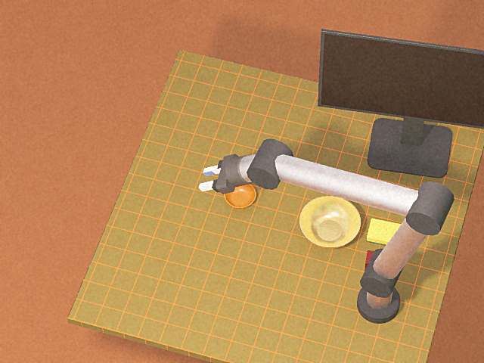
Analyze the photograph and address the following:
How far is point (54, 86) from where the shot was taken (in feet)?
17.599

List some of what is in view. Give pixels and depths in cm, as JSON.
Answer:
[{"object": "sponge", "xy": [381, 231], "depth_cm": 395.2}]

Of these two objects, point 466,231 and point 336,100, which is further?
point 466,231

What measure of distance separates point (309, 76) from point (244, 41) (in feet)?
0.921

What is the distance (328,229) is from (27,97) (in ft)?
5.682

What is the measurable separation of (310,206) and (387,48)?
19.30 inches

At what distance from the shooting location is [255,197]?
13.171ft

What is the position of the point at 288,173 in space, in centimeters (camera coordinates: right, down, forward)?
(11.0, -1.9, 354.4)

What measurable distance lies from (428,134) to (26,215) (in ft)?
5.148

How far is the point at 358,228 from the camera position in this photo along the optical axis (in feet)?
12.907

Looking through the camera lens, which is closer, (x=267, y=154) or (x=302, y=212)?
(x=267, y=154)

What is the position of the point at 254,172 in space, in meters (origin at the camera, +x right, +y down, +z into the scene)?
(0.030, -0.022, 3.574)

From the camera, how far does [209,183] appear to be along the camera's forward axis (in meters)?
3.701

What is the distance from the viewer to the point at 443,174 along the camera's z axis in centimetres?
406.6

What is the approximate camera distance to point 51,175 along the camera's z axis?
5.158 m

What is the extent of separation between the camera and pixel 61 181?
5.142 meters

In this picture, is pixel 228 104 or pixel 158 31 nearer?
pixel 228 104

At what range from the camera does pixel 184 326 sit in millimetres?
3837
